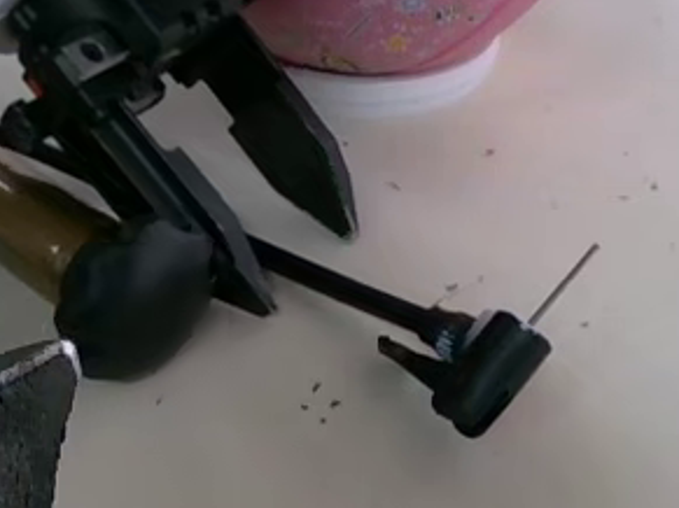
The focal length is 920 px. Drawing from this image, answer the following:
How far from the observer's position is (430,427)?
0.230 metres

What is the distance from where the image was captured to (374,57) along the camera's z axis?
1.060ft

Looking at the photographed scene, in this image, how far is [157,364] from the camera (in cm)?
24.3

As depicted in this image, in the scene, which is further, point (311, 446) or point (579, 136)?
point (579, 136)

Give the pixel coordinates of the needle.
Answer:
(563, 285)

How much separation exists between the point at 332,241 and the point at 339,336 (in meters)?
0.042

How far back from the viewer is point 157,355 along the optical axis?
0.776ft

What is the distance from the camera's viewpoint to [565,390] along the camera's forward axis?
240 millimetres

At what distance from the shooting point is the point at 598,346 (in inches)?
9.93

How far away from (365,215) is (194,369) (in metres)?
0.084

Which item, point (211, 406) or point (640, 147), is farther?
point (640, 147)

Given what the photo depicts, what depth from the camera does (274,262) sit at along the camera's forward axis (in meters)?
0.273

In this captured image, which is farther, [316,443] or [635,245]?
[635,245]

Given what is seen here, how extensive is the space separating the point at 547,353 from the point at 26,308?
5.80 inches

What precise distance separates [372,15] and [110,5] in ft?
0.330

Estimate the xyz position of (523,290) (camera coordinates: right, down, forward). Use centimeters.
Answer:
(5.4, 1.1, 27.0)

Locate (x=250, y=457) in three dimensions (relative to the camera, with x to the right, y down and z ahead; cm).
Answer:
(-2.2, 5.0, 22.2)

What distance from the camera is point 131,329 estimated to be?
22.8 cm
